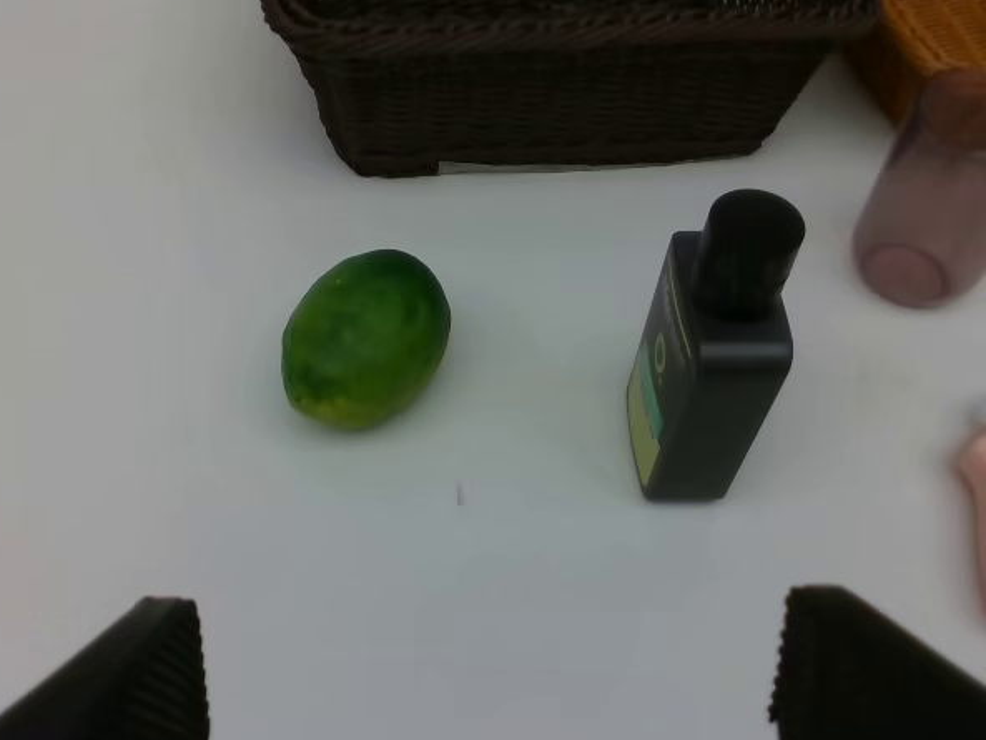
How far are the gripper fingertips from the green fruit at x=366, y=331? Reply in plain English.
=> Something like 10.9 inches.
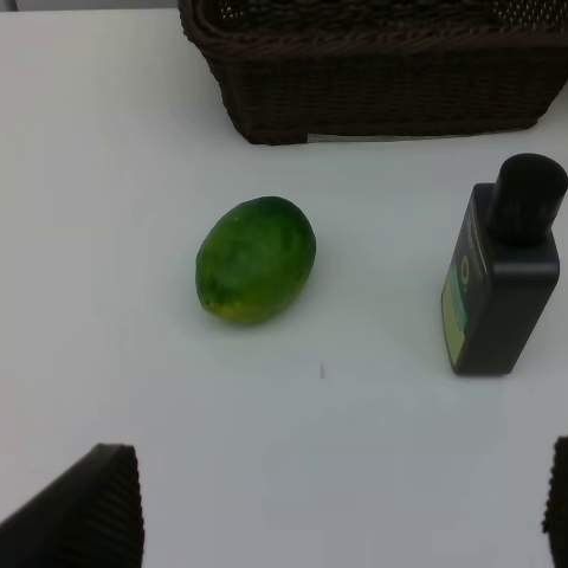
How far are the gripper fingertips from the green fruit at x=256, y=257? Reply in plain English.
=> Something like 10.9 inches.
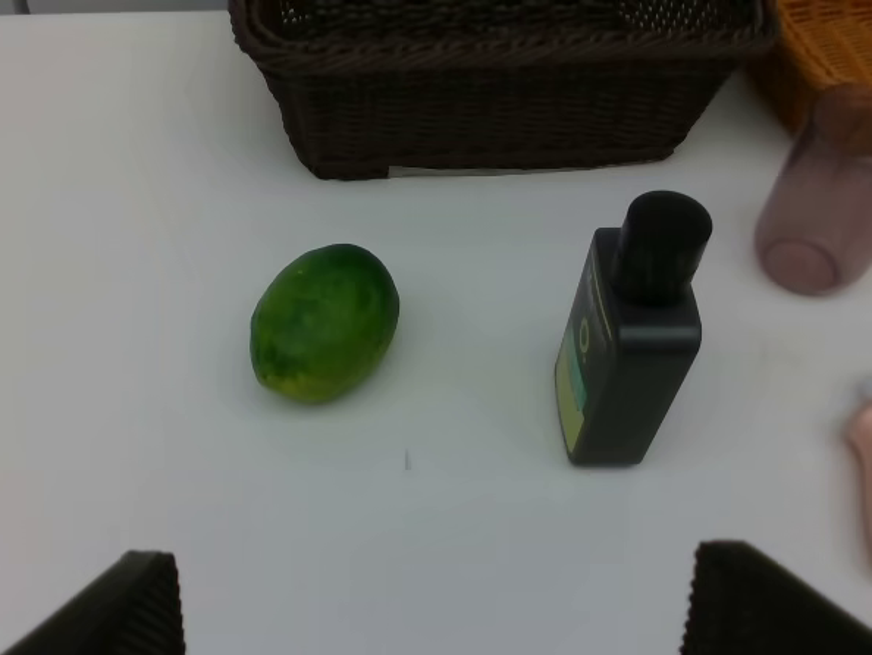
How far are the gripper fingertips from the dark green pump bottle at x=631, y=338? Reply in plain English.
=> Something like 9.4 inches.
